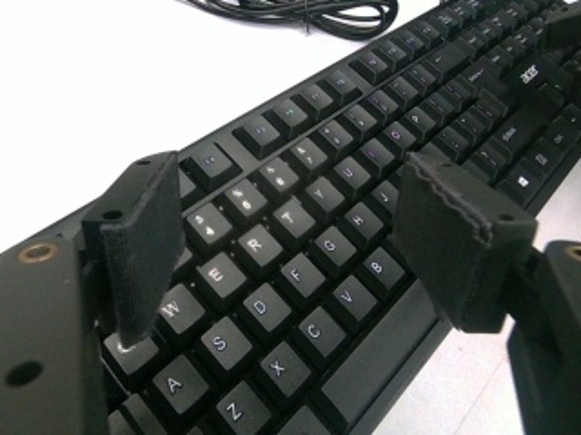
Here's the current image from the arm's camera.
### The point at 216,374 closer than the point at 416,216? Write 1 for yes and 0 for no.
0

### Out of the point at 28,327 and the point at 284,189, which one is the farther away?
The point at 284,189.

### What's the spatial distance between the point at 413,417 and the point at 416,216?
Approx. 92mm.

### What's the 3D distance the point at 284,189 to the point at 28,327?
Approx. 116mm.

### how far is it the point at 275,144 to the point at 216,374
Approx. 99mm.

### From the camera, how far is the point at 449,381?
Approx. 164mm.

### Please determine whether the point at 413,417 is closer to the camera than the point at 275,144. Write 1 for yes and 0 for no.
1

